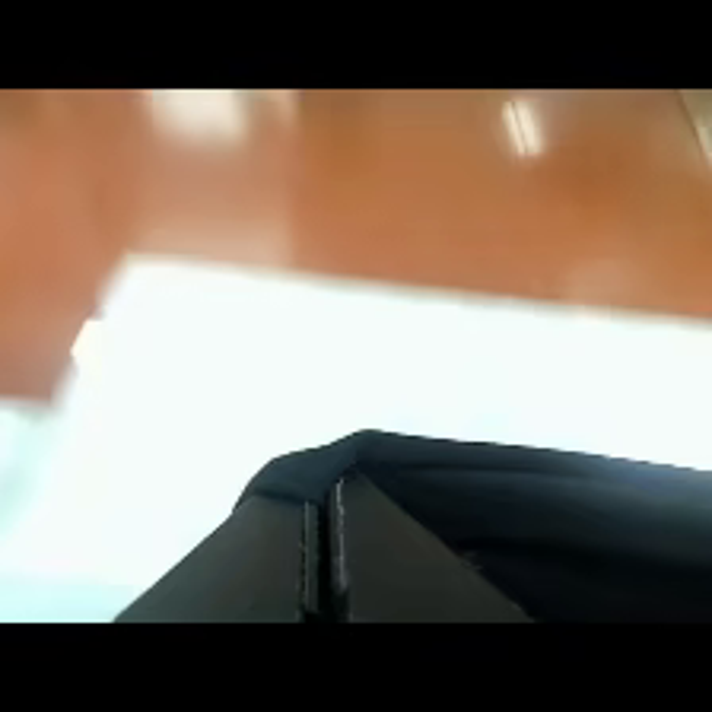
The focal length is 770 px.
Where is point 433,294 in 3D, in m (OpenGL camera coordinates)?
(0.106, 0.077, -0.793)

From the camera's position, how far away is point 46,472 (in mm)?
630

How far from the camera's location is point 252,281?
0.789 metres

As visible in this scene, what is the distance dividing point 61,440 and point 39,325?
0.138 metres

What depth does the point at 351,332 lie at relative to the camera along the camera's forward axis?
755 mm

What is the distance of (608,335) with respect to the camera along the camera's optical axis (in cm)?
77.0

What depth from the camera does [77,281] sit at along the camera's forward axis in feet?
2.520

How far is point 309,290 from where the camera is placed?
30.99 inches

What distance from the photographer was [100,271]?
778mm

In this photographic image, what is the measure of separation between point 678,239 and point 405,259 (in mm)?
318

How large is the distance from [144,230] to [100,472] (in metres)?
0.301

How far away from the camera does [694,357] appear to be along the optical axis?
756mm

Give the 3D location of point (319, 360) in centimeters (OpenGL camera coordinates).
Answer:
(-1.2, 0.7, -73.1)

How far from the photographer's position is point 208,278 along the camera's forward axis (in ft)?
2.569

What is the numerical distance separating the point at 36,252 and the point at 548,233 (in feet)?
1.818

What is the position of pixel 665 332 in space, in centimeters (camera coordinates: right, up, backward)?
(33.9, 3.7, -77.5)

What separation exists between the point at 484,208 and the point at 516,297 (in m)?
0.143

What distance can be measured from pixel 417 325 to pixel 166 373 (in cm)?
25.0
